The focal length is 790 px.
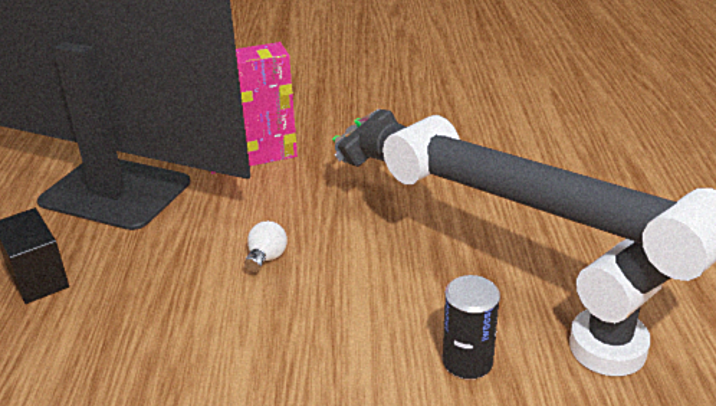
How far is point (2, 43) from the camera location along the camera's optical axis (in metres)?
1.279

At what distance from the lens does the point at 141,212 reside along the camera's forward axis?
130.8 cm

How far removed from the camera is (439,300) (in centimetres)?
112.6

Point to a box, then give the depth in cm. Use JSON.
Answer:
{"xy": [30, 255], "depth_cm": 111.1}

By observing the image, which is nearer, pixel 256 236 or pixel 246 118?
pixel 256 236

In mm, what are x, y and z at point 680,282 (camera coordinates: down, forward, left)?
(116, 1141, -471)

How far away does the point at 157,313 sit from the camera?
3.679 feet

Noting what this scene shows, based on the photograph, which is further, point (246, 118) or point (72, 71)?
point (246, 118)

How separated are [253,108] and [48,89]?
1.106ft

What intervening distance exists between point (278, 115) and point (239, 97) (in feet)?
0.819

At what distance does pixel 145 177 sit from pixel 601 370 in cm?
83.1

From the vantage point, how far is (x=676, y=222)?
2.699 ft

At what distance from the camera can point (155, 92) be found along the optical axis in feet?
3.959

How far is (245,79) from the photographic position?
4.391 ft

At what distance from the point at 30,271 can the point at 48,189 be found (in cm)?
28.7

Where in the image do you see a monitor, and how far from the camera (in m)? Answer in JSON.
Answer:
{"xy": [97, 62], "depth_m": 1.220}

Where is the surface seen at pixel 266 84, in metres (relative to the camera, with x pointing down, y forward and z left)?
(-0.206, 1.356, 0.158)

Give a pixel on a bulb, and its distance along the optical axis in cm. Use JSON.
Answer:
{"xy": [265, 244], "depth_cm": 117.1}

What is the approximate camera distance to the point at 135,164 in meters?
1.431

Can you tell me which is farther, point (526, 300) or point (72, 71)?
point (72, 71)

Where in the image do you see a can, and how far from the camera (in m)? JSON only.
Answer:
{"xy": [470, 326], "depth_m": 0.946}
